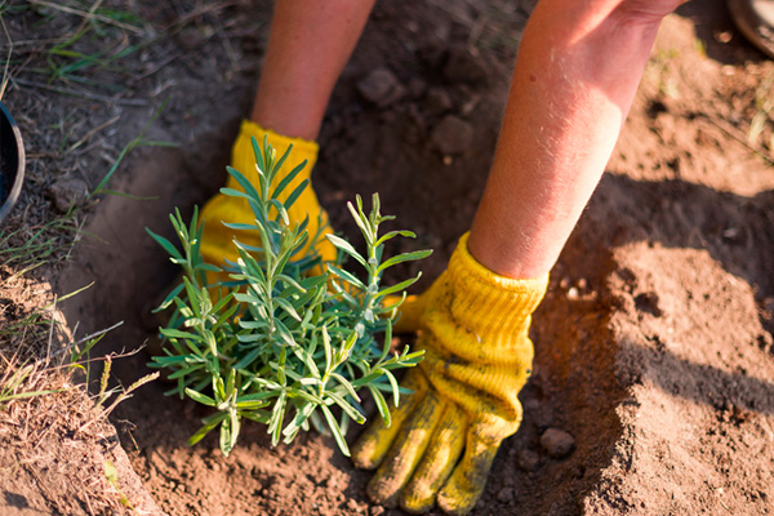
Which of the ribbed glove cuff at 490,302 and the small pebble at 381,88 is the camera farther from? the small pebble
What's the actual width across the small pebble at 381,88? approx. 4.8 centimeters
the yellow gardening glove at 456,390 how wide approx. 9.6 centimeters
